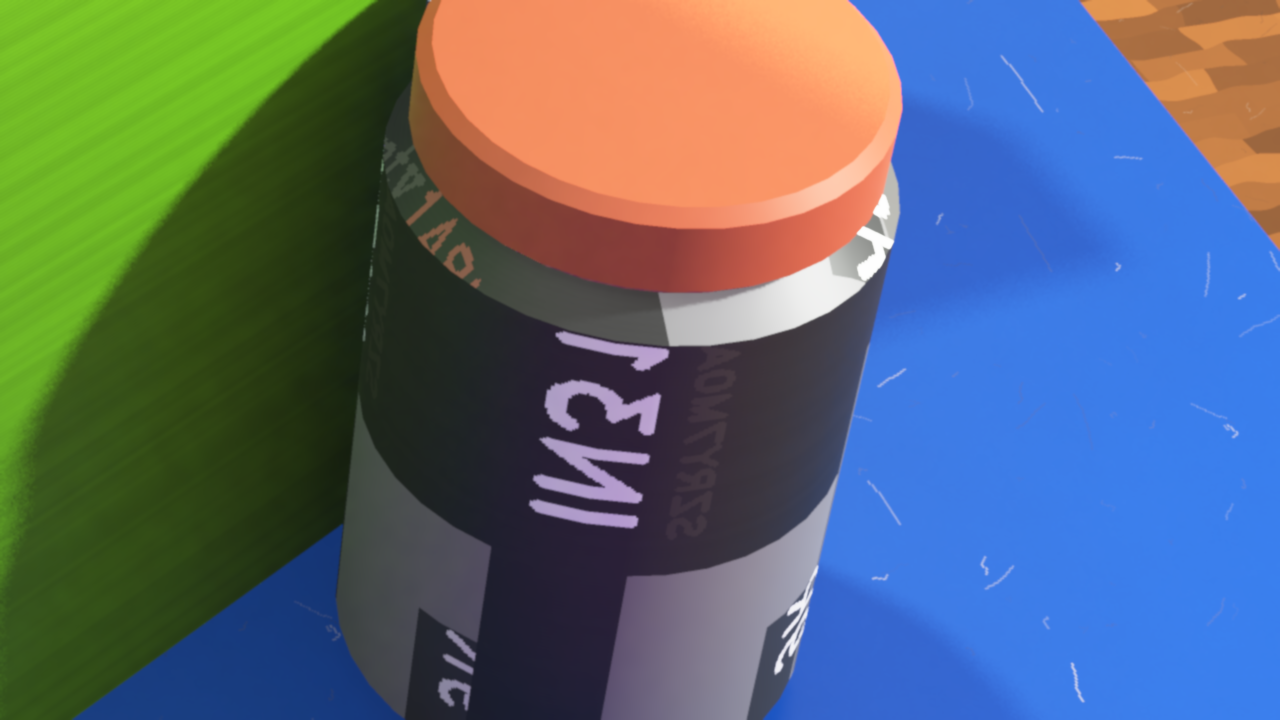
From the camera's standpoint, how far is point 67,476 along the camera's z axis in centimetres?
51.5

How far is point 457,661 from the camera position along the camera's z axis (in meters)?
0.537

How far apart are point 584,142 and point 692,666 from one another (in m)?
0.090

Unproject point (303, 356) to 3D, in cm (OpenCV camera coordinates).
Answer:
(-5.0, -0.1, 55.1)

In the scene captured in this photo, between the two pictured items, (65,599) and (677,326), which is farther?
(65,599)

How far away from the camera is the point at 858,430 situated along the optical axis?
62.2 cm

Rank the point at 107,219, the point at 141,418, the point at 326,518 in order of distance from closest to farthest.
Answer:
1. the point at 107,219
2. the point at 141,418
3. the point at 326,518

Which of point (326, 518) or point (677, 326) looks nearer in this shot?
point (677, 326)

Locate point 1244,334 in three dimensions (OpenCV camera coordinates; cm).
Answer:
(10.7, -0.5, 65.3)

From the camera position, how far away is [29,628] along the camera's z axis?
52.8 centimetres

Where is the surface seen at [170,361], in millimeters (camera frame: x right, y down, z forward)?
(-66, 0, 521)

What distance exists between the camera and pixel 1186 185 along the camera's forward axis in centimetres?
68.3

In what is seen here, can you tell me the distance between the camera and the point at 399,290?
0.509 meters

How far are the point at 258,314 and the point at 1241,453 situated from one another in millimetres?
186

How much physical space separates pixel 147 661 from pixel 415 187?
0.331ft

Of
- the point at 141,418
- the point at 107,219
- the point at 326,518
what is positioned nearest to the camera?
the point at 107,219

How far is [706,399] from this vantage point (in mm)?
498

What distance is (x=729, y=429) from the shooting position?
503mm

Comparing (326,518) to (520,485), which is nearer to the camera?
(520,485)

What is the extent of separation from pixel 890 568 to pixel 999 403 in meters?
0.047

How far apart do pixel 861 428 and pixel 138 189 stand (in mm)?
171

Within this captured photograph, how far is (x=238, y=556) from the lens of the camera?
22.33 inches

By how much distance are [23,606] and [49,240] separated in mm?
67
